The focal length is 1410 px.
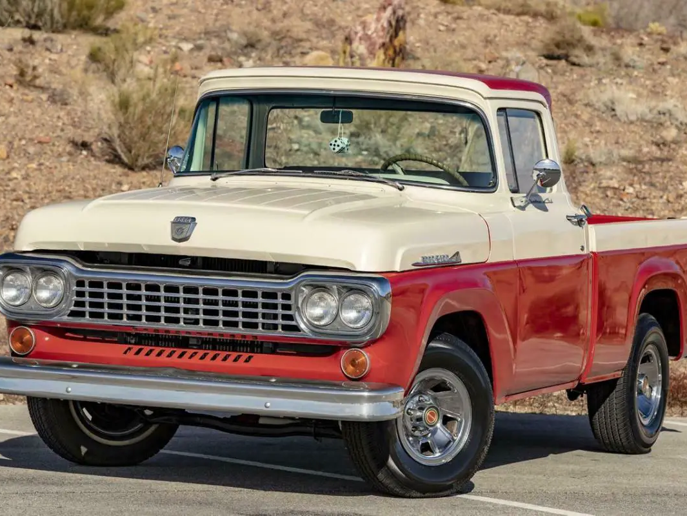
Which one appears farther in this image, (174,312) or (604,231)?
(604,231)

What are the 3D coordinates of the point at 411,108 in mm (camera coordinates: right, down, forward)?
(387, -847, 7998)

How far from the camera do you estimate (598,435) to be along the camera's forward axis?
9.29 metres

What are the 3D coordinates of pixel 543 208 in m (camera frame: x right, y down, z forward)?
(1.16, -0.29, 8.16)

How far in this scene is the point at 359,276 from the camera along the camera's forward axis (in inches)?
247

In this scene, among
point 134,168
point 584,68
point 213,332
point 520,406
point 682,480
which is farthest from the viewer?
point 584,68

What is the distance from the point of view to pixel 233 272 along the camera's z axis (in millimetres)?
6527

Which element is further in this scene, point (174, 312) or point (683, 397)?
point (683, 397)

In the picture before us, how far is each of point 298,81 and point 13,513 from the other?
3.09m

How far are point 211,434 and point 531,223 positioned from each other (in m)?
2.93

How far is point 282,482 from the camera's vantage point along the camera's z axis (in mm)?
7369

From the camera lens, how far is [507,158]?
804cm

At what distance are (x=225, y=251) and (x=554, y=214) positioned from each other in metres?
2.46

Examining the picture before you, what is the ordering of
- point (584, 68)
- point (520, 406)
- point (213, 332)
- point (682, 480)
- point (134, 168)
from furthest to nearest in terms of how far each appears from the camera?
1. point (584, 68)
2. point (134, 168)
3. point (520, 406)
4. point (682, 480)
5. point (213, 332)

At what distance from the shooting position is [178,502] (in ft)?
21.8

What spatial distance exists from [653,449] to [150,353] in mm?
4231

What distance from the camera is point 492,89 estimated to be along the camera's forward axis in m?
8.07

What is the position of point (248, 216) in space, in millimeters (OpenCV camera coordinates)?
(-445, -195, 6589)

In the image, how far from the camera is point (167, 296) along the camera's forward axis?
6.66 meters

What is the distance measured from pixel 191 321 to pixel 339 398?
3.00ft

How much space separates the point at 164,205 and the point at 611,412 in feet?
12.2

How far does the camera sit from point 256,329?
6.46 metres

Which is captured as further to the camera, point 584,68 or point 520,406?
point 584,68
